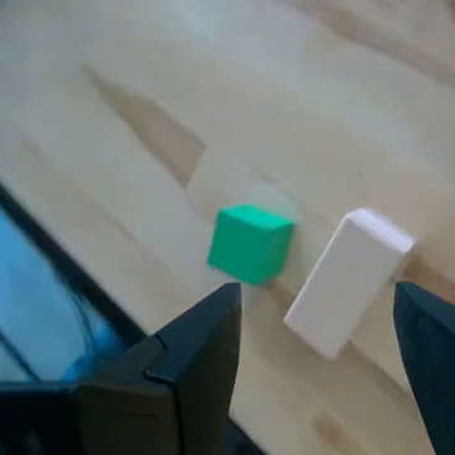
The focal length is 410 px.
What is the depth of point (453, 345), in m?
0.07
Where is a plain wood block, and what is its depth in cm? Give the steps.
Location: (369, 247)
Opposite edges: (319, 262), (372, 299)
Apparent span = √((372 - 319)² + (299 - 262)²) = 65 px
True span ≈ 2.7 cm
Distance from the camera = focal length · true span / apparent span = 410 · 2.7 / 65 = 17.0 cm
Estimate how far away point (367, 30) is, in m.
0.18
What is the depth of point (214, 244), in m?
0.20
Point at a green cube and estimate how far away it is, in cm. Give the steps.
Location: (252, 231)
Opposite edges: (213, 235), (286, 253)
Apparent span = √((286 - 213)² + (253 - 235)²) = 75 px
True span ≈ 3.8 cm
Distance from the camera = focal length · true span / apparent span = 410 · 3.8 / 75 = 20.8 cm
